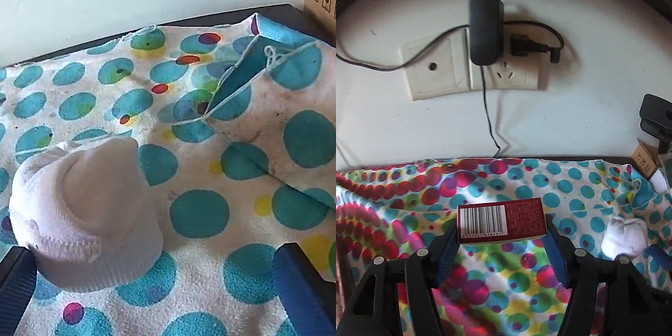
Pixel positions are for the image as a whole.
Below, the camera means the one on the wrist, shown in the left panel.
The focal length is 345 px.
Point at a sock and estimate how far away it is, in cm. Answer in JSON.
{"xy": [88, 212], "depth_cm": 10.5}
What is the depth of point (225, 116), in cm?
14.4
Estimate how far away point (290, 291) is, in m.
0.092
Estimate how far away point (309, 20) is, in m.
0.229
